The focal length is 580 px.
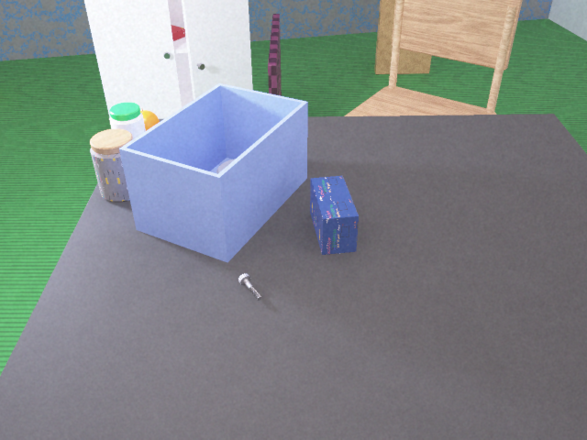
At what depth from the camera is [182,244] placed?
3.306 feet

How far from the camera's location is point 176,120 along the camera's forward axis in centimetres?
105.6

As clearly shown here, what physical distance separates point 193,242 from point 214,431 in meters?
0.363

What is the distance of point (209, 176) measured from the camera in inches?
34.74

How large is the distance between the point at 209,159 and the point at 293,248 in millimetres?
313

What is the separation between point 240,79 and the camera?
92.22 inches

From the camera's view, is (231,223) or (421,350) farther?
(231,223)

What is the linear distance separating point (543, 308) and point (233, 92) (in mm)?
684

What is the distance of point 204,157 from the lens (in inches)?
46.28

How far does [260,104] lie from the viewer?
3.719ft

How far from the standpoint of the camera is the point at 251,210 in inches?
39.43

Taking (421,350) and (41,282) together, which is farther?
(41,282)

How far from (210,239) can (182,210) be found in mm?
67

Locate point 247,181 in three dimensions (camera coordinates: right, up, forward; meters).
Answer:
(-0.077, 0.063, 0.958)

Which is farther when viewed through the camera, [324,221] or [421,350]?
[324,221]

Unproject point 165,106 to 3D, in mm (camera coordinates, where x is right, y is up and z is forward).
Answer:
(-534, 473, 2389)

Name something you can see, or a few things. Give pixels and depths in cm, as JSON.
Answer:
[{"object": "jar", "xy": [110, 163], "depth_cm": 106.4}, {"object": "box", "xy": [333, 214], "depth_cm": 95.2}, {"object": "bolt", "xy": [247, 282], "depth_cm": 91.5}]

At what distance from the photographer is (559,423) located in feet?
2.381
